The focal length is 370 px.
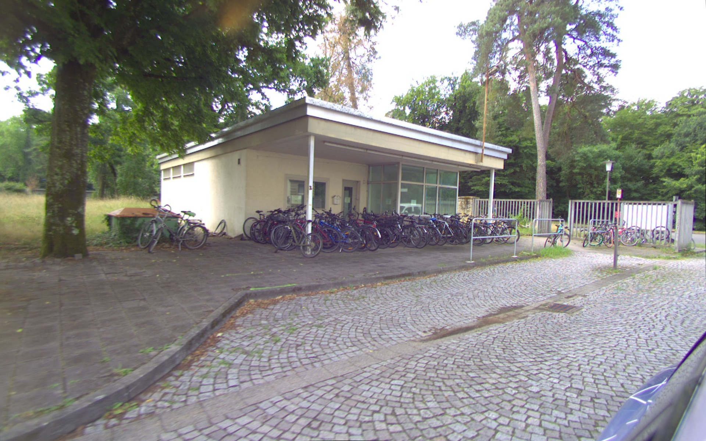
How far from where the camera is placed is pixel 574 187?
52.5 metres

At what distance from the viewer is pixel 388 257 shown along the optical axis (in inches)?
376

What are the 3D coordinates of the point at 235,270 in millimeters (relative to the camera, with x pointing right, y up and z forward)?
(-2182, -1016, 7080)

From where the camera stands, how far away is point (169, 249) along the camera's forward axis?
9133 mm

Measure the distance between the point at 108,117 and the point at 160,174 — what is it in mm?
10789

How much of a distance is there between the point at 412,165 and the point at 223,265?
994cm

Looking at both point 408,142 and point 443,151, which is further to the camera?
point 443,151

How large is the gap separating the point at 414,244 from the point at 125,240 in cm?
842

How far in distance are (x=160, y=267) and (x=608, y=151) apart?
56116mm

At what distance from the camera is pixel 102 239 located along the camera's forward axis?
9.37m

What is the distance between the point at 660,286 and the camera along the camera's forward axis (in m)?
7.95

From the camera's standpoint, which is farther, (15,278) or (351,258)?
(351,258)

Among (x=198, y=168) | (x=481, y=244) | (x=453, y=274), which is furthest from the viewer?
(x=198, y=168)

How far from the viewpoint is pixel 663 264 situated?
11.2m

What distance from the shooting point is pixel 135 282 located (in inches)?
226

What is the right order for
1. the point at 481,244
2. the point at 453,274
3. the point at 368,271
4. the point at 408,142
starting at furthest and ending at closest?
1. the point at 481,244
2. the point at 408,142
3. the point at 453,274
4. the point at 368,271

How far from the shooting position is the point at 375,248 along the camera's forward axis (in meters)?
10.8

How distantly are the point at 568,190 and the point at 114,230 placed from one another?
6125 cm

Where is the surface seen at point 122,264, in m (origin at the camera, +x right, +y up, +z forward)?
(-4.30, -0.89, 6.94)

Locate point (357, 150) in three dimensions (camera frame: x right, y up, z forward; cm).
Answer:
(30, 208, 1201)

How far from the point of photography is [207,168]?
15552mm

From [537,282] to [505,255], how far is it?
3089 mm

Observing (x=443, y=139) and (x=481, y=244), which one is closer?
(x=443, y=139)
